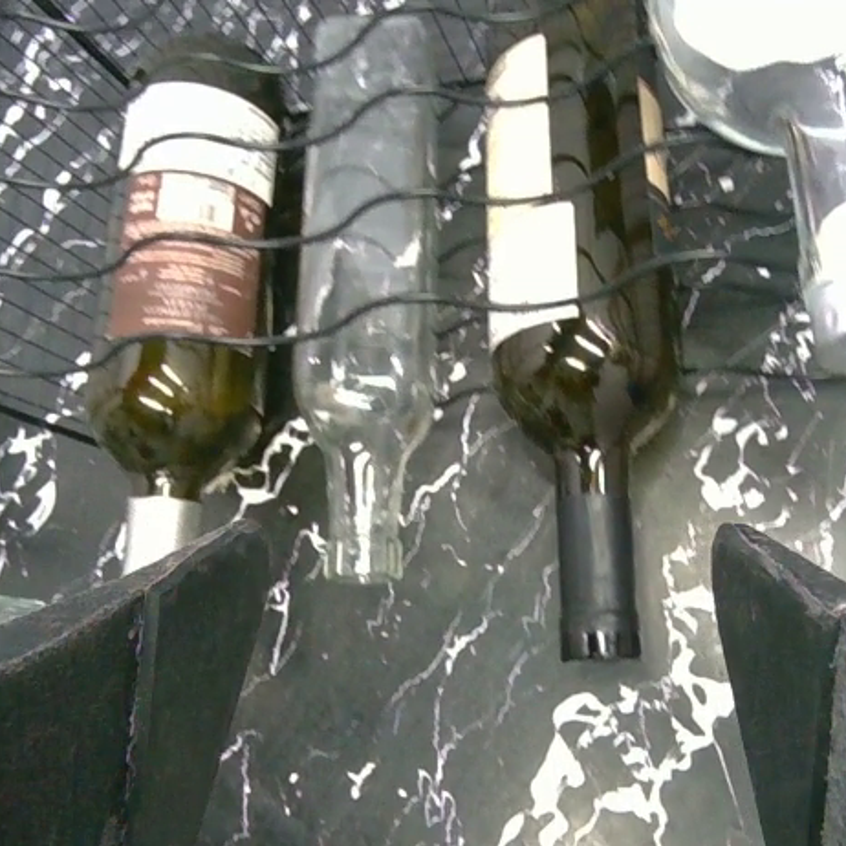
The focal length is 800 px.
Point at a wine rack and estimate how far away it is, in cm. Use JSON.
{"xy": [32, 72], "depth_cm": 50.3}
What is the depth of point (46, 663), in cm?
8.2
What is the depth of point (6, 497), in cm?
41.8
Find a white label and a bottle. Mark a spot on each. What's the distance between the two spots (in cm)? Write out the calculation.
White label: at (178, 108), depth ≈ 35.6 cm
Bottle: at (586, 367), depth ≈ 28.8 cm
Gap across the image ≈ 21.7 cm
Depth gap = 35.6 − 28.8 = 6.8 cm
Total distance = √(gap across the image² + depth gap²) = √(21.7² + 6.8²) = 22.7 cm
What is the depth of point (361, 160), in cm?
33.7
